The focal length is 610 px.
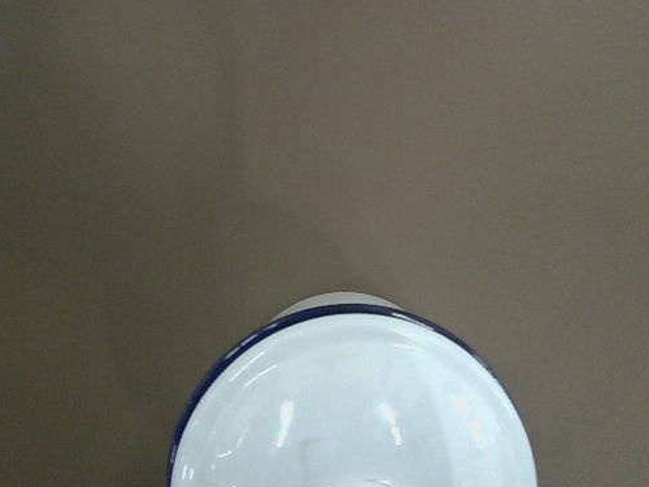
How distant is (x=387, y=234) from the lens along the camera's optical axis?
11.22 inches

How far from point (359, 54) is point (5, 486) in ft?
0.863

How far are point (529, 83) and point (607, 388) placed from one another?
0.147 metres

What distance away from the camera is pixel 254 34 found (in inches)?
11.14

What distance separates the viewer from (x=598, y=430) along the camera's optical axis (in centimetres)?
28.6

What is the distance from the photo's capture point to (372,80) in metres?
0.283

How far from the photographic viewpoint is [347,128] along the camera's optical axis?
284 millimetres

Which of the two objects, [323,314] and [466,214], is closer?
[323,314]

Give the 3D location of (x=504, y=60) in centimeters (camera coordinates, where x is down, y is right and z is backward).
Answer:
(-8.6, 8.4, -28.1)

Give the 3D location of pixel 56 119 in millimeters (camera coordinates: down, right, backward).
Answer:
(-58, -126, -286)

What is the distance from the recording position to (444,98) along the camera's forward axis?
282mm

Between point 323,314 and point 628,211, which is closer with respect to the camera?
point 323,314

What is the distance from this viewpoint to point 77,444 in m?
0.290

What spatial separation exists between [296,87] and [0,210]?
0.151 m

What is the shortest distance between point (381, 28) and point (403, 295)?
0.126m

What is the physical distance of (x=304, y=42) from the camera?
28.3 cm

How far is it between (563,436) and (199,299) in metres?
0.182

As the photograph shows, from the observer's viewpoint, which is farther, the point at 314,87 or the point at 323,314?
the point at 314,87

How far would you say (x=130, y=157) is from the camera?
286 mm

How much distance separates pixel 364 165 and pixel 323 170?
0.063ft

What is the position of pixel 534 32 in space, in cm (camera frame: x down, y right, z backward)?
(-9.9, 9.8, -28.0)
